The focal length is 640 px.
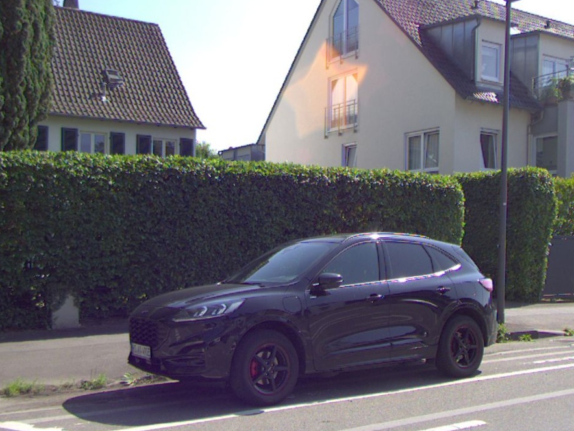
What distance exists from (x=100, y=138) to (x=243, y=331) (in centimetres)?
1961

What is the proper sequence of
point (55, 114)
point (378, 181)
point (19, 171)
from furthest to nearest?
1. point (55, 114)
2. point (378, 181)
3. point (19, 171)

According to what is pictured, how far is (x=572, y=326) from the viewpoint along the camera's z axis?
40.7 ft

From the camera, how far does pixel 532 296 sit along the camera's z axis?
53.6ft

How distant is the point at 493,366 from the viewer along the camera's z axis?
772 centimetres

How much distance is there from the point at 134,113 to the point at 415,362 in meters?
18.6

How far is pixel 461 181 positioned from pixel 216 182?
8.60m

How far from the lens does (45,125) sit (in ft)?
74.4

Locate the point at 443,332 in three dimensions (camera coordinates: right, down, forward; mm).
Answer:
(1773, 1292, 7442)

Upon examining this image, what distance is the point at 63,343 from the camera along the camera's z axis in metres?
8.61

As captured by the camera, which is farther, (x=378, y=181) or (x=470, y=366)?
(x=378, y=181)

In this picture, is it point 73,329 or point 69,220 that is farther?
point 69,220

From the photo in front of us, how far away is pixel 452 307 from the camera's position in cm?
790

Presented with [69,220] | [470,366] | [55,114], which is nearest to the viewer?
[470,366]

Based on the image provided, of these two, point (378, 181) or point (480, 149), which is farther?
point (480, 149)

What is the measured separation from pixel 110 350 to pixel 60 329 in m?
1.59

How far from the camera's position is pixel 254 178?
11679mm

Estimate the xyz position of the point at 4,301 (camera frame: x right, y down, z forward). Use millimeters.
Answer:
(-4366, 1279, 9512)

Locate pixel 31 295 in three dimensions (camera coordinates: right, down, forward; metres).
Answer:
(-4.09, 1.22, 9.88)

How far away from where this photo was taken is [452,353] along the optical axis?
7.70 meters

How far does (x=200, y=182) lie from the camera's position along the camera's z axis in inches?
435

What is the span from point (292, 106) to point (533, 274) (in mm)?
15992

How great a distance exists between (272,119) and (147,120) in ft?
26.6
